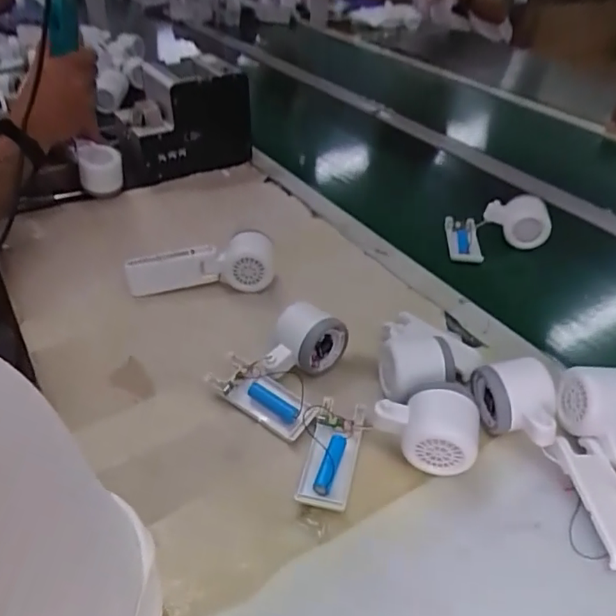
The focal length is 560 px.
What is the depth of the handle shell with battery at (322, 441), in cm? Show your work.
Endpoints: (358, 404), (331, 510)
Physical span ≈ 9.0 cm
Apparent span = sqrt((358 - 331)^2 + (510 - 404)^2) = 109 px
Depth = focal length * physical span / apparent span = 560 * 9.0 / 109 = 46.2 cm
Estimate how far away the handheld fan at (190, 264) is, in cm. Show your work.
Endpoints: (124, 266), (274, 260)
Physical span ≈ 17.0 cm
Apparent span = sqrt((274 - 124)^2 + (266 - 260)^2) = 150 px
Depth = focal length * physical span / apparent span = 560 * 17.0 / 150 = 63.5 cm
